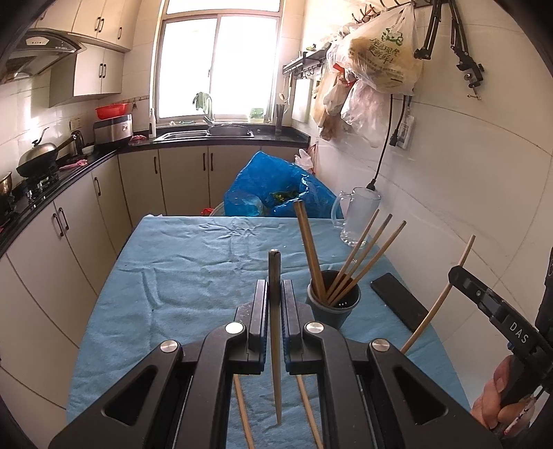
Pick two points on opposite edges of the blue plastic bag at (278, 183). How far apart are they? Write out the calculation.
True span ≈ 37.9 cm
Edges: (232, 183), (325, 185)
Apparent span = √((325 - 232)² + (185 - 183)²) = 93 px
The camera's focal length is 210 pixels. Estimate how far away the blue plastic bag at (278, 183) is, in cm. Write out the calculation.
Distance = focal length × true span / apparent span = 210 × 37.9 / 93 = 85.6 cm
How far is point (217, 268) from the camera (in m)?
0.44
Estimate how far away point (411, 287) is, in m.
0.56
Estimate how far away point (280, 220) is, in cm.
63.5
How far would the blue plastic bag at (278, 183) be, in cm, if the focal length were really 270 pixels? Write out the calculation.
Distance = focal length × true span / apparent span = 270 × 37.9 / 93 = 110.0 cm
